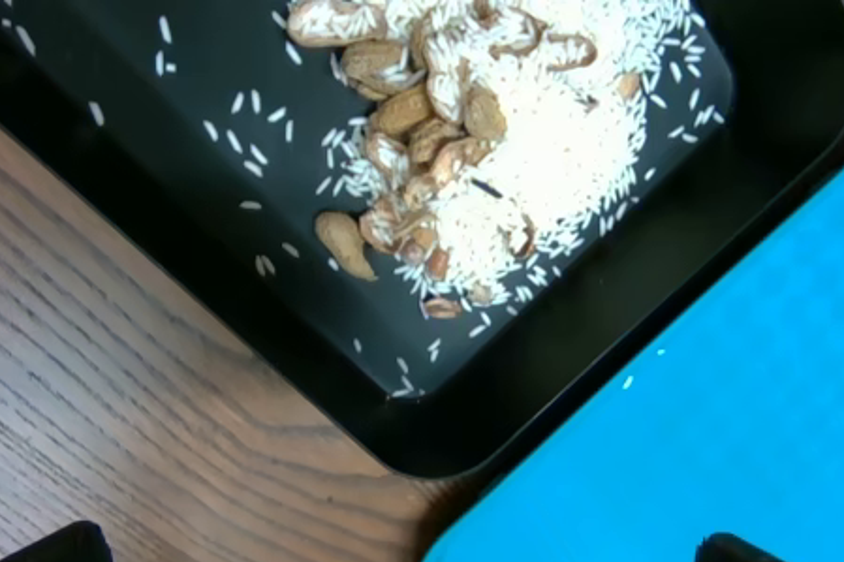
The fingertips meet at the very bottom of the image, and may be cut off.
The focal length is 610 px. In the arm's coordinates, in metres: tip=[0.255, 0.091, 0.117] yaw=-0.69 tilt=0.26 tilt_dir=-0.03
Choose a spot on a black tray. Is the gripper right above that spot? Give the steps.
Black tray: at (226, 260)
Where the gripper would land: (329, 335)
Gap right in the picture ≈ -0.031 m
Gap up in the picture ≈ 0.027 m
Picture right, in the arm's axes = (cos(yaw), sin(yaw)) = (cos(-0.69), sin(-0.69)) = (0.771, -0.637)
Picture up, in the arm's axes = (-sin(yaw), cos(yaw)) = (0.637, 0.771)
Move = gap right × picture right + gap up × picture up = -0.031 × (0.771, -0.637) + 0.027 × (0.637, 0.771) = (-0.007, 0.041) m
Target = tip + move = (0.255, 0.091) + (-0.007, 0.041) = (0.248, 0.132) m
Length of the move = √((-0.007)² + 0.041²) = 0.042 m
Lined up (within 0.02 m)? 0.042 ≥ 0.02, so no
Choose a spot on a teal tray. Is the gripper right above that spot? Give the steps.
Teal tray: at (741, 491)
Where the gripper would land: (329, 335)
Gap right in the picture ≈ 0.180 m
Gap up in the picture ≈ -0.083 m
Picture right, in the arm's axes = (cos(yaw), sin(yaw)) = (cos(-0.69), sin(-0.69)) = (0.771, -0.637)
Picture up, in the arm's axes = (-sin(yaw), cos(yaw)) = (0.637, 0.771)
Move = gap right × picture right + gap up × picture up = 0.180 × (0.771, -0.637) + (-0.083) × (0.637, 0.771) = (0.086, -0.179) m
Target = tip + move = (0.255, 0.091) + (0.086, -0.179) = (0.341, -0.088) m
Length of the move = √(0.086² + (-0.179)²) = 0.199 m
Lined up (within 0.02 m)? 0.199 ≥ 0.02, so no
